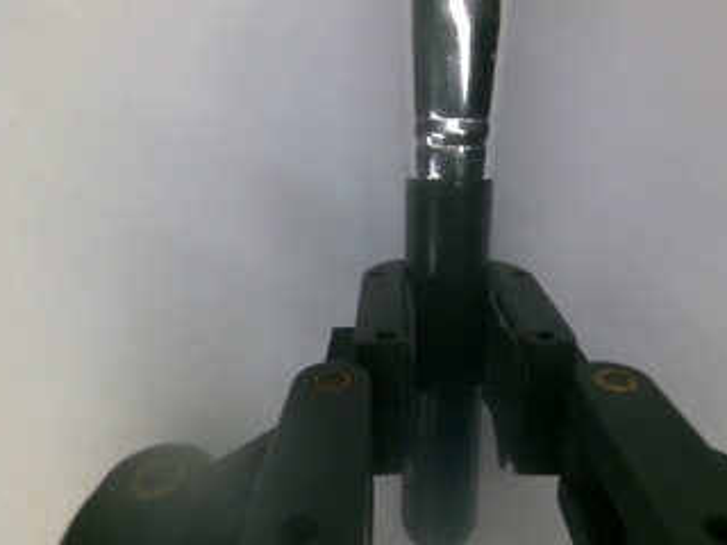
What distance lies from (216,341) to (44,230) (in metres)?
0.055

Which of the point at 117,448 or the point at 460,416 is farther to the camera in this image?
the point at 117,448

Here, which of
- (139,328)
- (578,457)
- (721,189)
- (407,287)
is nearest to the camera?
(578,457)

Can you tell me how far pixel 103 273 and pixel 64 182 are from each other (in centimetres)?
2.6

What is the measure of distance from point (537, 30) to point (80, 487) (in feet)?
0.559

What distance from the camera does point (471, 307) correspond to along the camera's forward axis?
0.268 ft

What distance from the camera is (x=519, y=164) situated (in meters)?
0.120

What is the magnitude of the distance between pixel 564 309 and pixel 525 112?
50mm

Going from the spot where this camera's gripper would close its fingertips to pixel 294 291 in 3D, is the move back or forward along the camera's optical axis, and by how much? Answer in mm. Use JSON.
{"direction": "forward", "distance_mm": 18}

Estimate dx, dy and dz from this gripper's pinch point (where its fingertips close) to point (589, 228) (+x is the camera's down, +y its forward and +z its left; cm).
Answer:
(-1.9, 0.7, -3.9)

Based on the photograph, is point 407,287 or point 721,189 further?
point 721,189

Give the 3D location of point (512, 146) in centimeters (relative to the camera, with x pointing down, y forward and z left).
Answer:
(-3.1, 11.9, -3.7)

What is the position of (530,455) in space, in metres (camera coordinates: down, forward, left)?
(0.027, 0.071, -0.025)

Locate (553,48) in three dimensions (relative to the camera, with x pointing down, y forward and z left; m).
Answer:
(-0.054, 0.116, -0.046)

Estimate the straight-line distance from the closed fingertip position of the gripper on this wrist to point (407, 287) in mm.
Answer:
29

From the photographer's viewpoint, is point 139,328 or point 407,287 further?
point 139,328

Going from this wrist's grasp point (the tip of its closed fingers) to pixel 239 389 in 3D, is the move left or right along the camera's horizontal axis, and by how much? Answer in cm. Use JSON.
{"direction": "left", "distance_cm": 5.0}

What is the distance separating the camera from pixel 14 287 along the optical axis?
0.139 meters

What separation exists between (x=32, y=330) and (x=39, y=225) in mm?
28

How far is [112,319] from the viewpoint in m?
0.136

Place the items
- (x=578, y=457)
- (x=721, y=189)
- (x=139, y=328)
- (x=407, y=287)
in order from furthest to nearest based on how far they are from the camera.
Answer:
(x=139, y=328) → (x=721, y=189) → (x=407, y=287) → (x=578, y=457)

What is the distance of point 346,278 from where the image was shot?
0.127 m

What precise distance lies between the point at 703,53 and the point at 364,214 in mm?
91

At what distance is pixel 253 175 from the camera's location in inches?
5.05

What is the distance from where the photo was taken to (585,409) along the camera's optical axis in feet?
0.197

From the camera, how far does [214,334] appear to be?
0.436ft

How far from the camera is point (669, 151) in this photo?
0.115 metres
